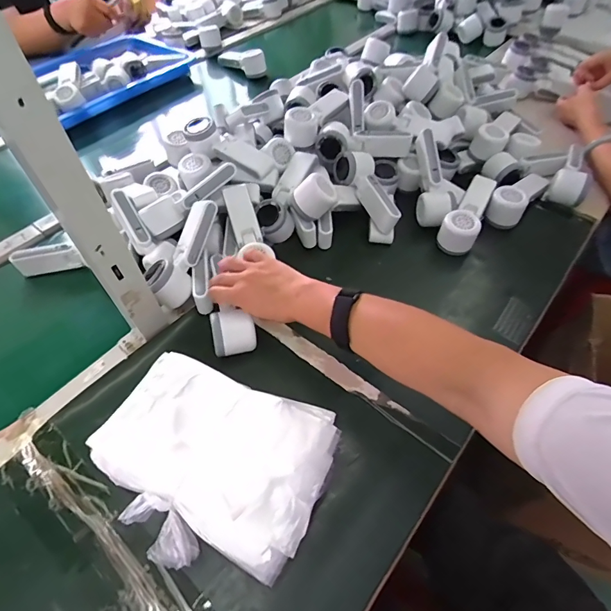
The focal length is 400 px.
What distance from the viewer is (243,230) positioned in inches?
24.25

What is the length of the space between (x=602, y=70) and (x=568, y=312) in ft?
1.909

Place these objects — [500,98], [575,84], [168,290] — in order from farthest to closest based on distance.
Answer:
[575,84], [500,98], [168,290]

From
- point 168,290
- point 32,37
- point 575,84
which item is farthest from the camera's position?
point 32,37

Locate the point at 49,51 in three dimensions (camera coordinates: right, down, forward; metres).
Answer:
(-0.732, -0.728, 1.144)

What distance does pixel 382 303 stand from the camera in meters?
0.421

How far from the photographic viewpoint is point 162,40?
1.151 meters

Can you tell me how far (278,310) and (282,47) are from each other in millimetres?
1373

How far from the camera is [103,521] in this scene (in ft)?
1.409

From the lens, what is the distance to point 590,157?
0.748 metres

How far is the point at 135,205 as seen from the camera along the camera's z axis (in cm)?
62.6

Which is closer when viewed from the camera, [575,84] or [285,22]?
[575,84]

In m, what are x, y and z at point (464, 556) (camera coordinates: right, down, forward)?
(0.245, 0.386, 0.617)

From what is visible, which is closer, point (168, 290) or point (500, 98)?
point (168, 290)

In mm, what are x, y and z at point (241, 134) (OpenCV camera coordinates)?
(-124, -332, 776)

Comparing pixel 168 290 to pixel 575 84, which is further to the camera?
pixel 575 84

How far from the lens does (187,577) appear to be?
40.2 cm

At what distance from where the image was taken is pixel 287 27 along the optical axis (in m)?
1.434

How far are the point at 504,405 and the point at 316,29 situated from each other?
1.685 meters

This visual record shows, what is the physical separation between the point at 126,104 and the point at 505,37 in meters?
1.029

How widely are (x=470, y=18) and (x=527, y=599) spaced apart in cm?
132.7

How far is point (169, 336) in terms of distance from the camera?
0.569m

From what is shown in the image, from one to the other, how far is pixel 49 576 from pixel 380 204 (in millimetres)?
638
